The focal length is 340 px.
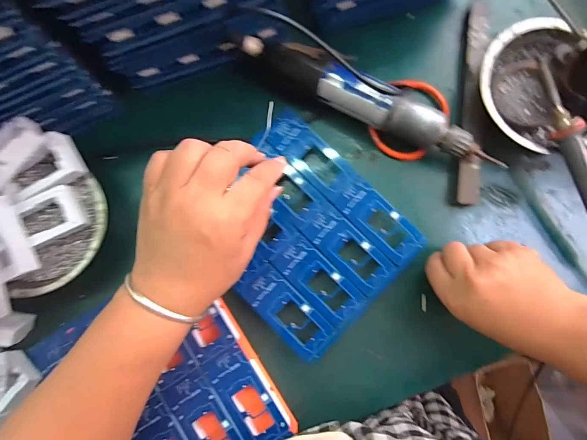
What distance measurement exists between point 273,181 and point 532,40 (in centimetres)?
30.2

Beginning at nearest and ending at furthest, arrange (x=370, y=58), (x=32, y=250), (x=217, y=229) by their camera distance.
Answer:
1. (x=217, y=229)
2. (x=32, y=250)
3. (x=370, y=58)

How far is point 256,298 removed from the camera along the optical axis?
12.62 inches

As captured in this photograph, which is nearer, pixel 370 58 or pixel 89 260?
pixel 89 260

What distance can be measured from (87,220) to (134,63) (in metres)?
0.151

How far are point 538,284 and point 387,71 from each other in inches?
9.81

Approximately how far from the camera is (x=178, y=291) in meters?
0.222

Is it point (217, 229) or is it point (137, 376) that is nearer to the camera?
point (217, 229)

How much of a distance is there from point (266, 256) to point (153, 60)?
0.709 ft

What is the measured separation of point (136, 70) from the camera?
1.094 feet

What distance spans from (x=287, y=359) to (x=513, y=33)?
384mm

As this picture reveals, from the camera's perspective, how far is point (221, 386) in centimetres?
30.7

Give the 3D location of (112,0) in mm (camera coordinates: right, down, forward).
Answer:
(-135, -164, 264)

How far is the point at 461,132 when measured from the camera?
30.7 centimetres

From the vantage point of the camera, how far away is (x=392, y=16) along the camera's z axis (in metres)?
0.351

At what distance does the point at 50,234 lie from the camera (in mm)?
316

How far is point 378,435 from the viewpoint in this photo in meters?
0.236

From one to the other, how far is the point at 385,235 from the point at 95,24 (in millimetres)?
297

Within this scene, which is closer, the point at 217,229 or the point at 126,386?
the point at 217,229

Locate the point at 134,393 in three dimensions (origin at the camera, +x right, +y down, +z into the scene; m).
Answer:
(-0.111, 0.121, 0.241)

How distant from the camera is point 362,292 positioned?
1.039 ft

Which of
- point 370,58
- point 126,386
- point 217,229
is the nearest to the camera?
point 217,229

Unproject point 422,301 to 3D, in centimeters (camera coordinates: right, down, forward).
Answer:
(12.8, 8.1, 32.7)
